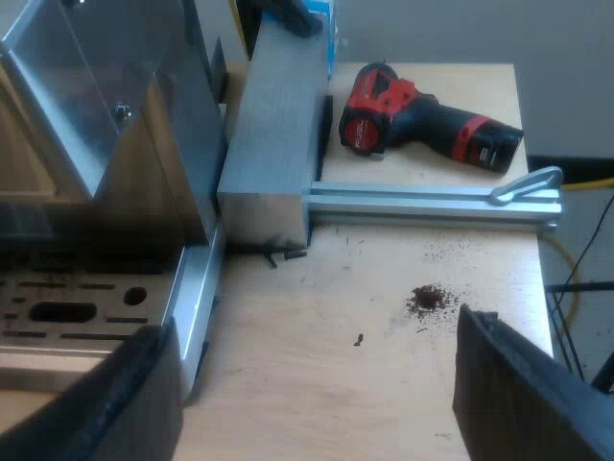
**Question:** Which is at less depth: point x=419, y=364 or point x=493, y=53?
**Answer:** point x=419, y=364

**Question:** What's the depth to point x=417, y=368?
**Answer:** 19.8 inches

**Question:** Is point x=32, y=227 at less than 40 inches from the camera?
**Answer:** yep

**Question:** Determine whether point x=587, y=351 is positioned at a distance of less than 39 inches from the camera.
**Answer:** nope

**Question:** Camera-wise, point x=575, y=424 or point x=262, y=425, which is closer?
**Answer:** point x=575, y=424

